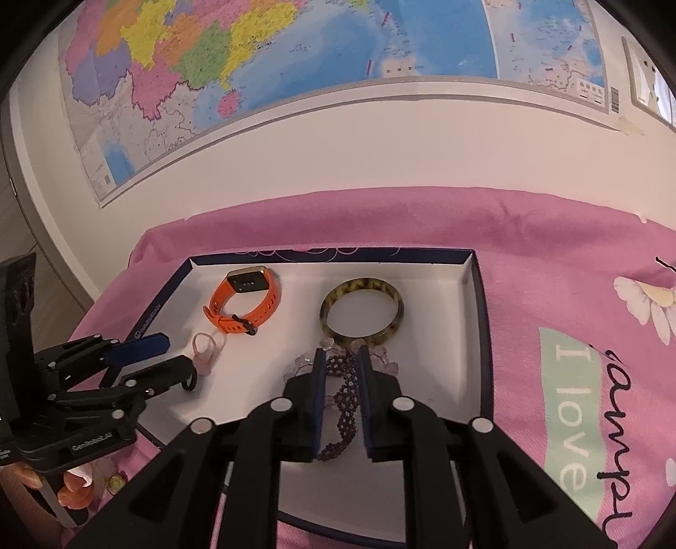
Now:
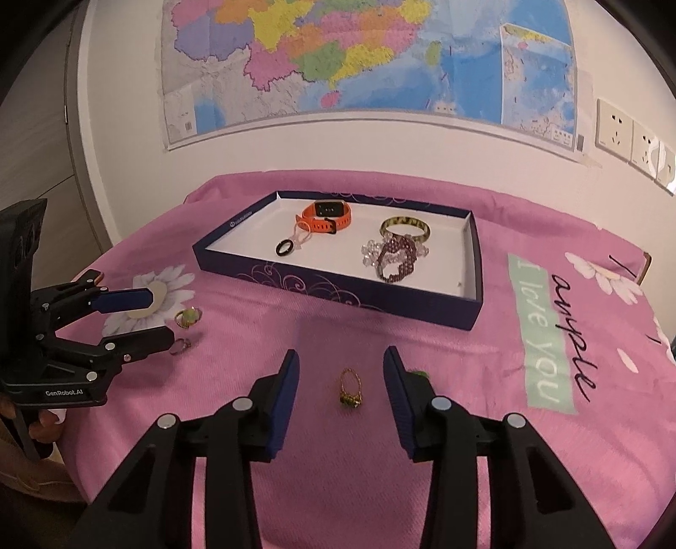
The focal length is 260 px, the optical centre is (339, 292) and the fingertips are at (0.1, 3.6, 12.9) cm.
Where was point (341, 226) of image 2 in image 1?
[264, 315]
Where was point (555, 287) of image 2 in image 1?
[610, 389]
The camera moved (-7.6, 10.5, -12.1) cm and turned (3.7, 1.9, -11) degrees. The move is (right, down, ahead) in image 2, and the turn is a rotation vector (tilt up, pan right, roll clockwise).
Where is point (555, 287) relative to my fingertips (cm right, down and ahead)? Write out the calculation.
Match in image 1: (610, 389)
Lens distortion: too large to triangulate
Depth ≈ 20.8 cm
Right of the camera ≈ 23.4 cm
Down from the camera ≈ -0.5 cm
Offset = (right, down, depth) − fingertips = (23.4, -0.5, 20.8) − (0.1, 3.6, 12.9) = (23.3, -4.1, 7.9) cm
Would the fingertips close on that exact spot? no
